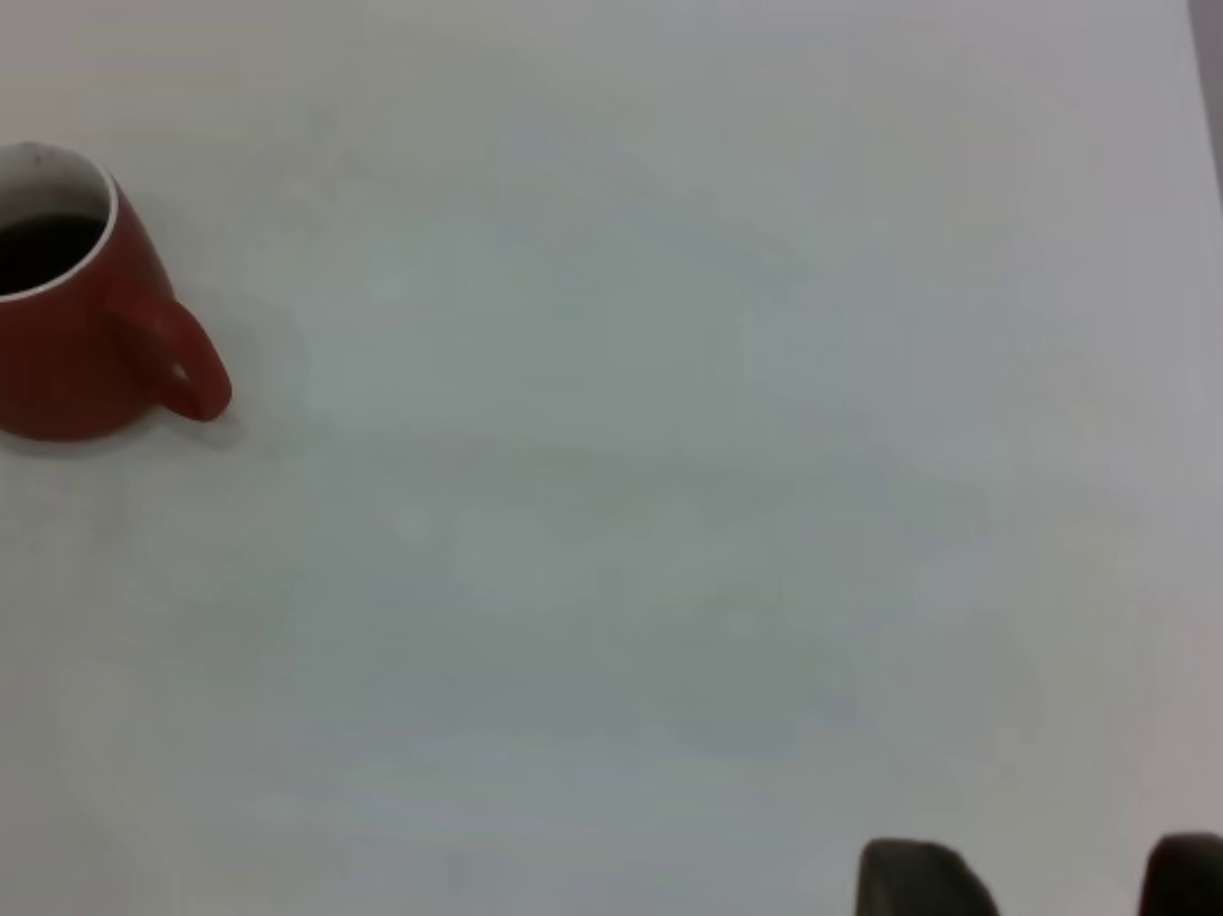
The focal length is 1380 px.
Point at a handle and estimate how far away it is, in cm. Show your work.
Location: (187, 376)
Edge pixels: (141, 290), (209, 418)
Size in pixels = √((209 − 141)² + (418 − 290)²) = 145 px
Real size ≈ 6.0 cm
Depth = focal length × real size ÷ size in pixels = 1380 × 6.0 ÷ 145 = 57.1 cm
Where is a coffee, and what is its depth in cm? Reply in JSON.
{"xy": [17, 260], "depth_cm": 56.0}
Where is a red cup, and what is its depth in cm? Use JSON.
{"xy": [67, 357], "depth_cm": 52.9}
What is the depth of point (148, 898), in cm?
48.9
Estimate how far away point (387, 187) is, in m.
0.649
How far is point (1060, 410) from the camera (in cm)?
59.3
